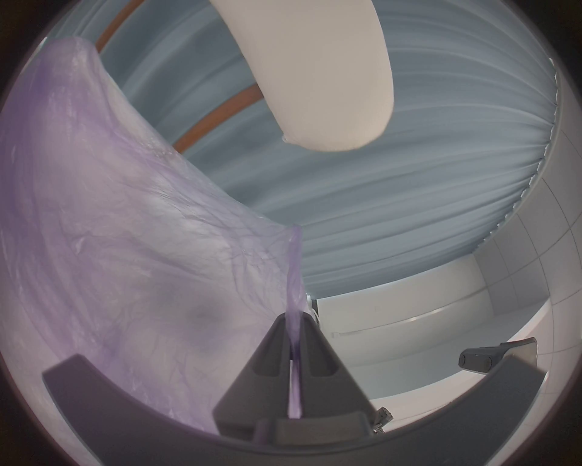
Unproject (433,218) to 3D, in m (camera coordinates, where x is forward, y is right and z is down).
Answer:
(0.786, 0.905, -0.097)

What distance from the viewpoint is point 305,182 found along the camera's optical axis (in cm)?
55.3

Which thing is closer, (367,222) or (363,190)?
(363,190)

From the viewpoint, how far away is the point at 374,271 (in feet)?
4.723

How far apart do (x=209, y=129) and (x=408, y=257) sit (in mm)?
1644

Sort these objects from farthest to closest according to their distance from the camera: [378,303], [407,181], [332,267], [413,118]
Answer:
[378,303]
[332,267]
[407,181]
[413,118]

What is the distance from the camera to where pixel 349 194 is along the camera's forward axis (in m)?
0.691

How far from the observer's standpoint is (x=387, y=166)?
0.513 m

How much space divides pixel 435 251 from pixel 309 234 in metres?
1.343

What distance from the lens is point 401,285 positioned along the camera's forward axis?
1819 mm

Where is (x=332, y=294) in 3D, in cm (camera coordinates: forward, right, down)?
(208.7, 59.0, 85.8)

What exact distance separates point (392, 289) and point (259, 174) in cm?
223.3

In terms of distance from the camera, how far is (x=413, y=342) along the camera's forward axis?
1.433m

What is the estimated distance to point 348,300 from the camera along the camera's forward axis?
81.79 inches

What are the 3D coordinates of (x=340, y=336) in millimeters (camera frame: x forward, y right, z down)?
(1901, 696, 1432)

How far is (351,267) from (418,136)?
1.121m

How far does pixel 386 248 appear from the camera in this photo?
1064 mm

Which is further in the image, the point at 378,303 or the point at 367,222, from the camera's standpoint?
the point at 378,303

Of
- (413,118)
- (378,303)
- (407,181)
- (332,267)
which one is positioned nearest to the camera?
(413,118)

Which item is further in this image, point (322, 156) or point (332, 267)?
point (332, 267)

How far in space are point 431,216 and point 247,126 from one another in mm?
1083

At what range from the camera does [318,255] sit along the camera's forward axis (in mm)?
1089

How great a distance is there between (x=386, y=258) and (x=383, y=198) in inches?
30.96
